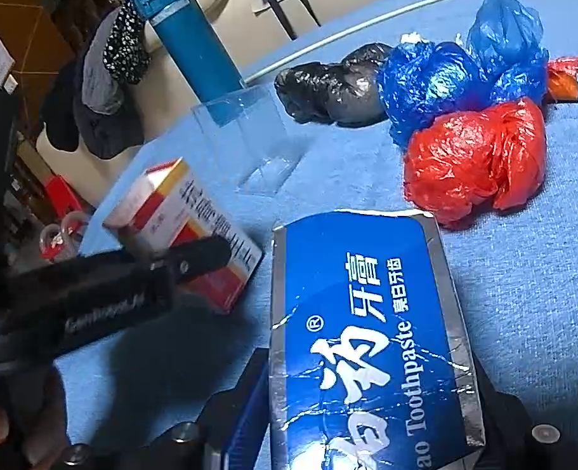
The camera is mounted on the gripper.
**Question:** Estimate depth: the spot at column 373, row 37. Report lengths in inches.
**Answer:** Approximately 19.2 in.

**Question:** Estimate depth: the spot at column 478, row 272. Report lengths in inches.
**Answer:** Approximately 6.3 in.

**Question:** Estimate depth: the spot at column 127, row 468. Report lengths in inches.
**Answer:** Approximately 2.8 in.

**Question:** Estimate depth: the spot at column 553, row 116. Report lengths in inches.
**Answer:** Approximately 8.0 in.

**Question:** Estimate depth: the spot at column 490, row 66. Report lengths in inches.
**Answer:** Approximately 7.3 in.

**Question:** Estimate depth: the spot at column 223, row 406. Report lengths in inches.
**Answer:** Approximately 3.5 in.

